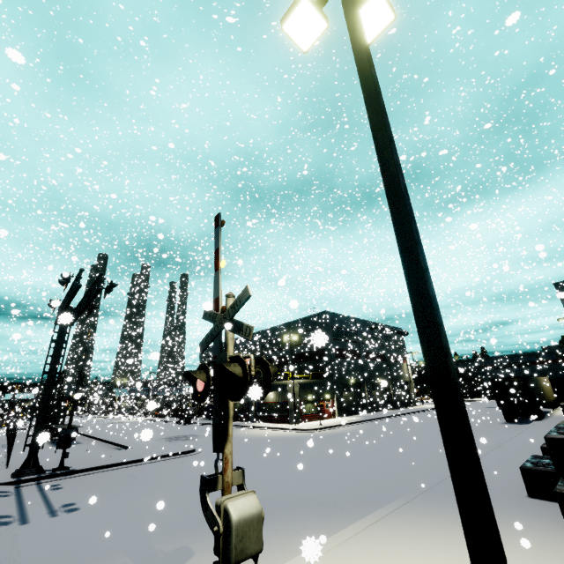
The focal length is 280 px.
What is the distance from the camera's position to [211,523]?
4.21 metres

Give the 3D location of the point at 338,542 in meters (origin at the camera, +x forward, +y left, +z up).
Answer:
(6.36, -1.28, -5.87)

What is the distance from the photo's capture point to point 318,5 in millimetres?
5125

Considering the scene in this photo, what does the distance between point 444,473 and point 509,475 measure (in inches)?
86.4

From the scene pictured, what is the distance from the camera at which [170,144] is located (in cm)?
781

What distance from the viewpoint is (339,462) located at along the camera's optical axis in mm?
14969

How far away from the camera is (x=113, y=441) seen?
26.6m

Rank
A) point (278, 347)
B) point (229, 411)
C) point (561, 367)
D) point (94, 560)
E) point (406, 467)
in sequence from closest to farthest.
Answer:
point (229, 411)
point (94, 560)
point (406, 467)
point (278, 347)
point (561, 367)

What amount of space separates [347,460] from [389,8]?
17.9m

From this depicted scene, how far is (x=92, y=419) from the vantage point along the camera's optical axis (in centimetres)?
7881

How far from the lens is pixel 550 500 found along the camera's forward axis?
8.00m

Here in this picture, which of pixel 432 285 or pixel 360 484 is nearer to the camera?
pixel 432 285

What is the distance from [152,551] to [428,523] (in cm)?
692

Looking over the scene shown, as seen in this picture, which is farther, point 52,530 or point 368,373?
point 368,373

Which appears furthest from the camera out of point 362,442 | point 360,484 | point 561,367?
point 561,367

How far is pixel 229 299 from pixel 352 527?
6.52 meters

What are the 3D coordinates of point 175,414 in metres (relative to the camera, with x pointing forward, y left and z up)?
(54.88, 20.66, -25.81)

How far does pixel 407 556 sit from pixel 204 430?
33.1 metres

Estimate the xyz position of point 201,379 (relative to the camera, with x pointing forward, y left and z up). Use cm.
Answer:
(536, 153, -185)

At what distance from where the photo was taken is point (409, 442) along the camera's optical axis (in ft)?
63.2

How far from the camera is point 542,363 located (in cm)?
7725

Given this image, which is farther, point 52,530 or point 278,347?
point 278,347

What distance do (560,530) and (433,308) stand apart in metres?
8.38
